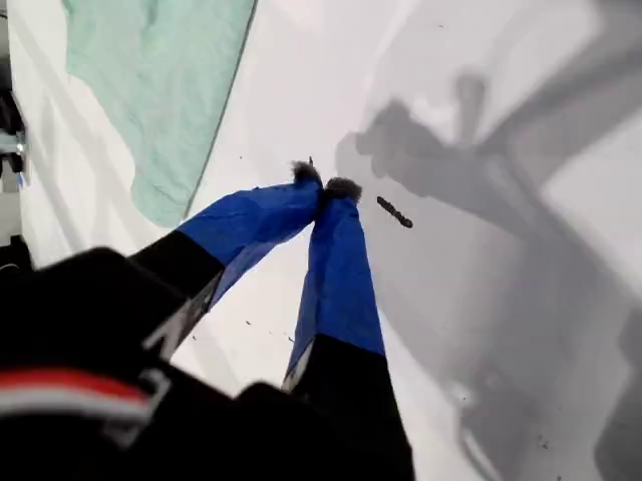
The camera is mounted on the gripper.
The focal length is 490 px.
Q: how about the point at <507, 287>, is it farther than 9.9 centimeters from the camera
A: Yes
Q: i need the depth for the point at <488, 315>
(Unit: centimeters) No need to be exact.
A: Estimated at 18 centimeters.
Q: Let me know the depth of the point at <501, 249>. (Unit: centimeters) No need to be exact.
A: Roughly 17 centimeters.
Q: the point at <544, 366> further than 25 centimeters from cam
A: No
